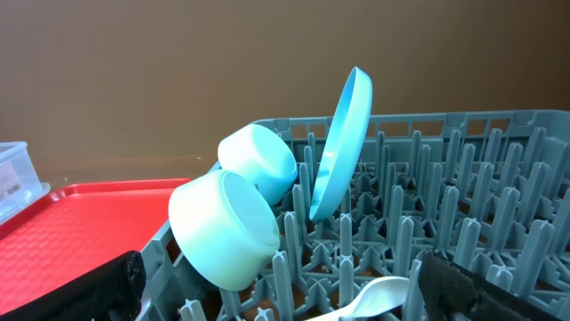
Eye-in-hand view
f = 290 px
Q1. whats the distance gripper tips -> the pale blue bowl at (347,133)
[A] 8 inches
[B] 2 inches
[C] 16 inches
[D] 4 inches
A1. [A] 8 inches

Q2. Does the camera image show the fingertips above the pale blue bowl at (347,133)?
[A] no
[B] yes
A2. [A] no

